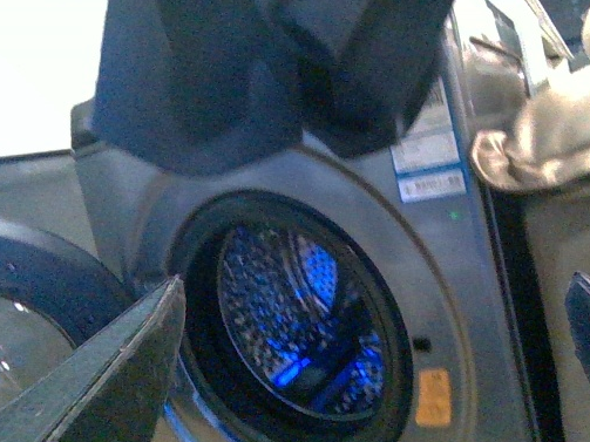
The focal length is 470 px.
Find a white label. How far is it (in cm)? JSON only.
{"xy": [428, 187], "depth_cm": 42.8}
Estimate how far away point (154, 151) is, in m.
0.282
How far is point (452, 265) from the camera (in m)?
0.430
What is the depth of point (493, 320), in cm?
42.1
